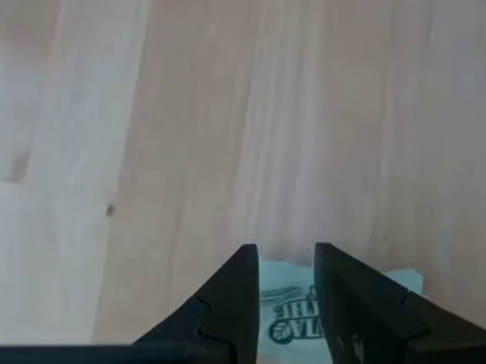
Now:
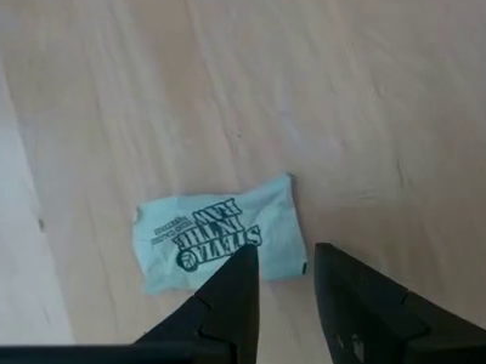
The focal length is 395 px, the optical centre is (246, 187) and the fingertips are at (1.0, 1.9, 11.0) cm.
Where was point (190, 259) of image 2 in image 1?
[283, 330]
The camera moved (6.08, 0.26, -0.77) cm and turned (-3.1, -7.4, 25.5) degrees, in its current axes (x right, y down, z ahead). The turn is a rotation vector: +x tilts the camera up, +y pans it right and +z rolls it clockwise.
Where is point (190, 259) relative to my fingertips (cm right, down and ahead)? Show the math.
Same point in image 1: (283, 330)
Lens distortion: small
With the camera's turn undone = (283, 330) rotated by (3.1, 7.4, -25.5) degrees = (387, 270)
Parallax in x = 387 - 190 = 197 px
Pixels from centre = 387 - 246 = 141 px
Depth = (focal length · move right - pixels from centre · move ahead) / parallax = (395 · 6.08 - 141 · (-0.77)) / 197 = (2401.6 - (-108.57)) / 197 = 2510.17 / 197 = 12.7 cm
Right of the camera = (x - centre x) · depth / focal length = (190 - 246) · 12.7 / 395 = -1.8 cm
Down from the camera = (y - centre y) · depth / focal length = (259 - 187) · 12.7 / 395 = 2.3 cm
Offset = (right, down, depth) - fingertips = (-1.8, 2.3, 12.7) - (1.0, 1.9, 11.0) = (-2.8, 0.4, 1.7) cm
If I closed now, would that point be between the fingertips? maybe
